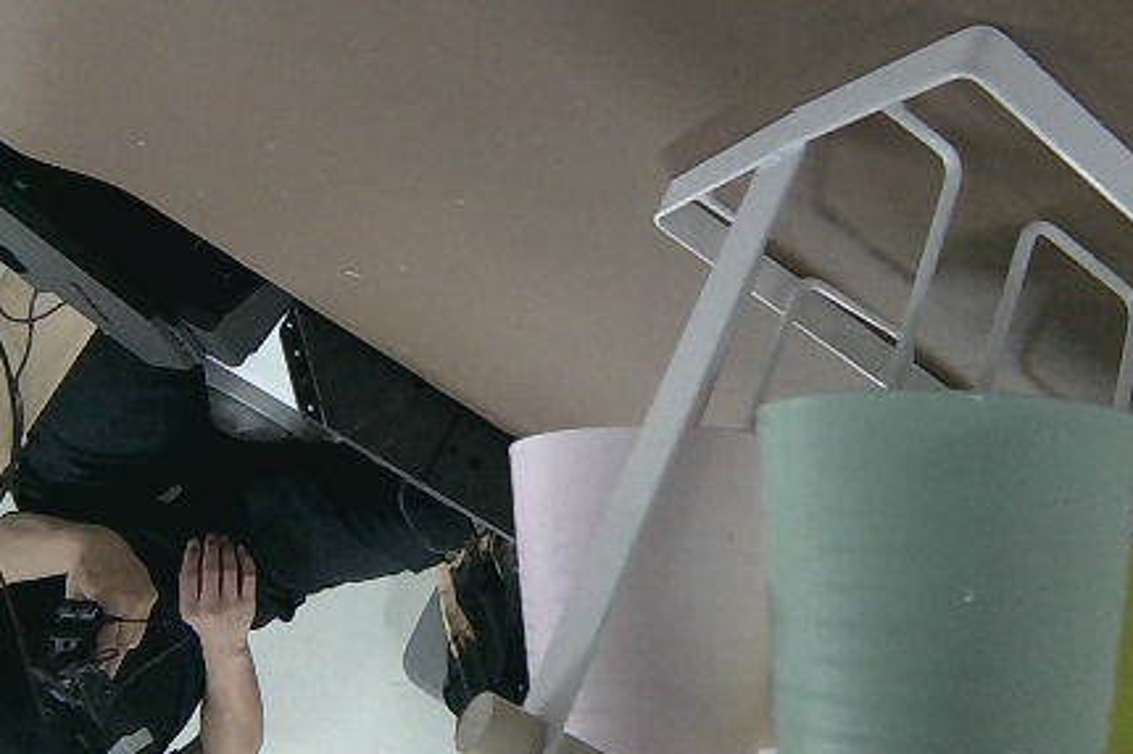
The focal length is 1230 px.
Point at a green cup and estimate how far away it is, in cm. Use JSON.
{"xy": [949, 528], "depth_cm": 21.1}
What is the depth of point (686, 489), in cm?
29.5
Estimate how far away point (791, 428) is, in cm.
23.7
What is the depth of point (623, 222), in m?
0.41
